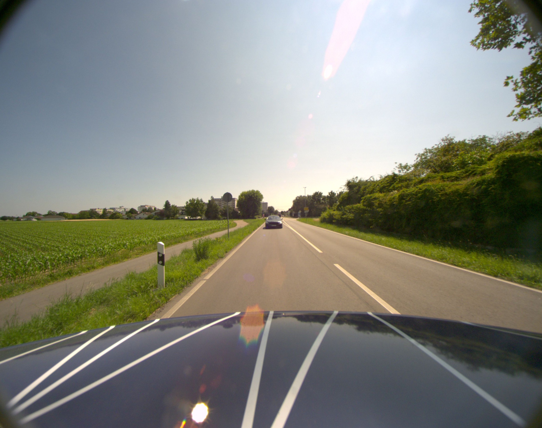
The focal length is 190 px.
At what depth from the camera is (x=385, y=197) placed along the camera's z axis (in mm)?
13254

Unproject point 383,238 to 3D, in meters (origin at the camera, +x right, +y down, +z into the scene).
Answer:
(6.48, 1.31, 11.05)

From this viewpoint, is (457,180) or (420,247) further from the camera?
(457,180)

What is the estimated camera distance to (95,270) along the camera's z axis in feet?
27.2

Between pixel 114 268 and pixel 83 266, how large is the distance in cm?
144

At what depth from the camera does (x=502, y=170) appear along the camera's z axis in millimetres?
6511

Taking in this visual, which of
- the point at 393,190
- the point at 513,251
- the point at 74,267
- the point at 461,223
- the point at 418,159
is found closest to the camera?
the point at 513,251

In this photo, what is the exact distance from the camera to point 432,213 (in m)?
9.12

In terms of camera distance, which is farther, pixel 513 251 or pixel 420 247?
pixel 420 247

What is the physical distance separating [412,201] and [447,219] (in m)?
2.14

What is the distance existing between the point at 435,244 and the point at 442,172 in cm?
681

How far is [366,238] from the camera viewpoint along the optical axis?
39.1 ft

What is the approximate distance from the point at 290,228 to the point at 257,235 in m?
6.63

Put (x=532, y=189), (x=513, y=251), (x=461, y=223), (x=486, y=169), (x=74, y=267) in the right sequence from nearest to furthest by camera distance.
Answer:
1. (x=532, y=189)
2. (x=513, y=251)
3. (x=461, y=223)
4. (x=486, y=169)
5. (x=74, y=267)

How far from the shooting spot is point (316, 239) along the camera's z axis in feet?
39.9

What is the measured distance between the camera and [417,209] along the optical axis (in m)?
10.1

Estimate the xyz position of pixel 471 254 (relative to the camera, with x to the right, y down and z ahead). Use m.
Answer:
(7.16, 1.37, 6.84)

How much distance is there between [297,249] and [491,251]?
716cm

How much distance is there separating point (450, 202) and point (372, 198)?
6930 millimetres

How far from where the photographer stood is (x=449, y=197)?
835cm

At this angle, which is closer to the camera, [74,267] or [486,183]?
[486,183]

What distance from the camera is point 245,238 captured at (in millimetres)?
12895

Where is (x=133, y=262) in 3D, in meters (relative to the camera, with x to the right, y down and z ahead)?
(-7.06, 2.37, 9.66)
